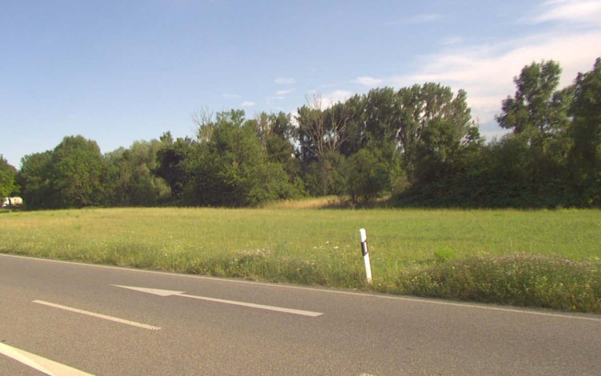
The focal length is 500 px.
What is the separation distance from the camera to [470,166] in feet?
146

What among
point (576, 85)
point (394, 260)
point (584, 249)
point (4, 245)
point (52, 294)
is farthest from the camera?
point (576, 85)

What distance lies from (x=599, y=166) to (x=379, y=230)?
24.3 m

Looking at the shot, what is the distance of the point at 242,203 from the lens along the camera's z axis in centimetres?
6535

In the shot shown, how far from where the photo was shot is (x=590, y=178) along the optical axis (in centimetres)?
3682

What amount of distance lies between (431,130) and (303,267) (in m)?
37.2

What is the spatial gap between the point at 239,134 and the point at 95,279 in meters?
58.9

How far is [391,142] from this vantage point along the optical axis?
68.6 metres

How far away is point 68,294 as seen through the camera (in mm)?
8691

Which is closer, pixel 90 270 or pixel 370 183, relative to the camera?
pixel 90 270

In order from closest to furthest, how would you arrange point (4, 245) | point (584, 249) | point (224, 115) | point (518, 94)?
point (584, 249)
point (4, 245)
point (518, 94)
point (224, 115)

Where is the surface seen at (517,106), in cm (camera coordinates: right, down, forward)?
(1810, -663, 4552)

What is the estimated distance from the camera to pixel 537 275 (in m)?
7.78

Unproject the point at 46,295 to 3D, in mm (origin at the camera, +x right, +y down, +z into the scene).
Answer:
(-4595, 1871, 8510)

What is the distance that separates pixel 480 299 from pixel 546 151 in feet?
115

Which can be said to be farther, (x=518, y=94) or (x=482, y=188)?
(x=518, y=94)

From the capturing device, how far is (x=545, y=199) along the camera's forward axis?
1521 inches

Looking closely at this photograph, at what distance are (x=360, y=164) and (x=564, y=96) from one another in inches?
685

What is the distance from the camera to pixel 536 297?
25.0ft

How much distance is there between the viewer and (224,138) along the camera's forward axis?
245 ft

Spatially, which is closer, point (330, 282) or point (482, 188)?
point (330, 282)

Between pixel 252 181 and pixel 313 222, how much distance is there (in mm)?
39059

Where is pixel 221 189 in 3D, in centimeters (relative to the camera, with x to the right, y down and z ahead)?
(-1092, 16, 6798)
